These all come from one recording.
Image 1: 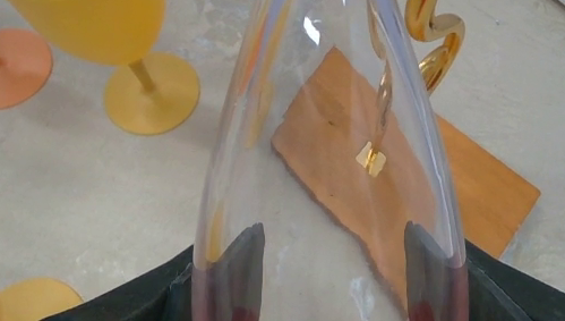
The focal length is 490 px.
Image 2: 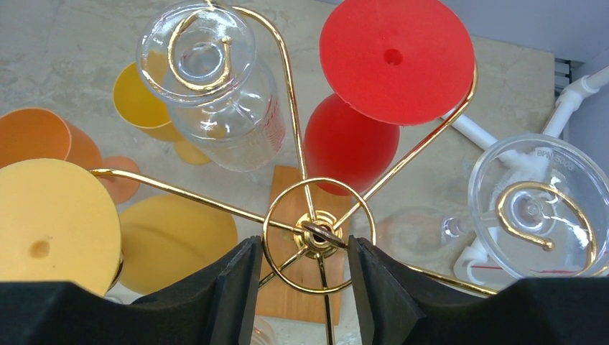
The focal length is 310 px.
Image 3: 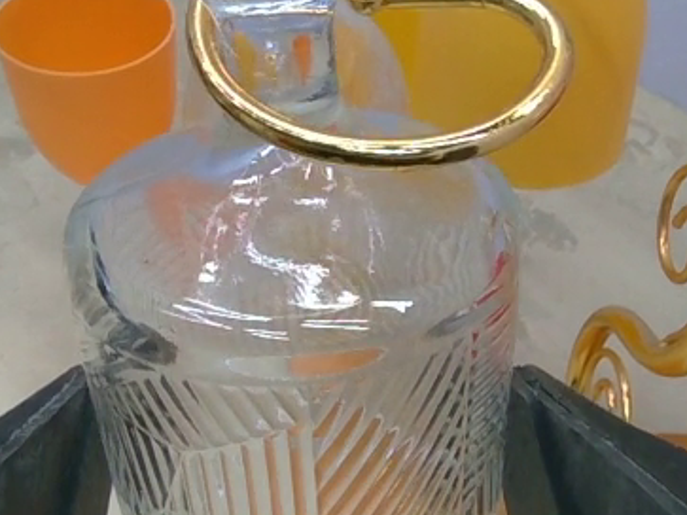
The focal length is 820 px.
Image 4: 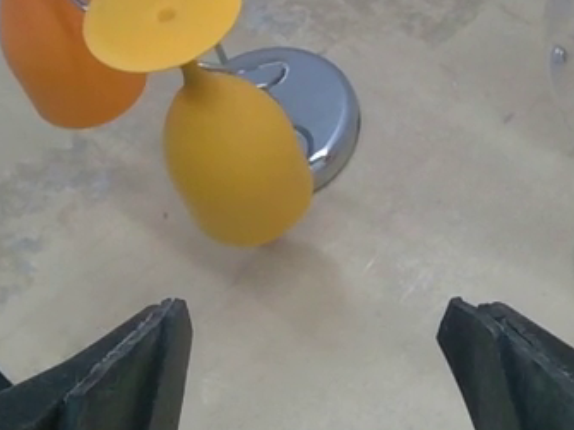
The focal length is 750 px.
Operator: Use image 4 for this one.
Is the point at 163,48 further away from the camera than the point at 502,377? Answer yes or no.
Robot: yes
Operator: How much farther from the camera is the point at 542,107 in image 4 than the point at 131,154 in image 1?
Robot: 162 mm
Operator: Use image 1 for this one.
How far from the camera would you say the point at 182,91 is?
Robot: 405 mm
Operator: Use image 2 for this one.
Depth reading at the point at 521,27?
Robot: 531 mm
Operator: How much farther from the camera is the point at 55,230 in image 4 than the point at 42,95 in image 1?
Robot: 191 mm
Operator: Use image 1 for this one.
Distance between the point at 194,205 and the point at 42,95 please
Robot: 155 mm
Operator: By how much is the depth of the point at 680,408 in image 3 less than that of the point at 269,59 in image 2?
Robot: 74 mm
